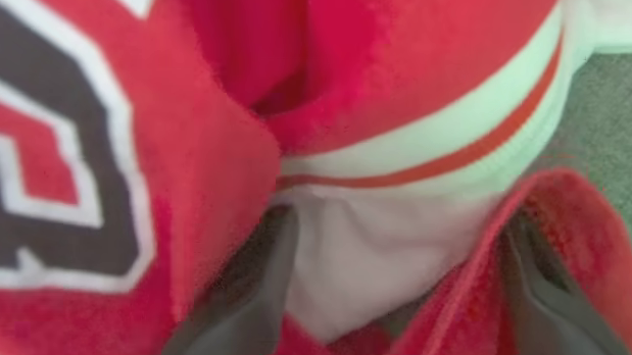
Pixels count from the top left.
(1) how far away is the spot at column 29, row 212 from the camera in this shot
Answer in mm. No need to be exact. Number only.
Solution: 68
(2) how far away is the spot at column 88, row 263 from the camera in this shot
Answer in mm. No need to be exact. Number only.
Solution: 74
(3) how far away is the spot at column 336, row 46 from the camera in this shot
Answer in mm. No need to be exact. Number only.
Solution: 71
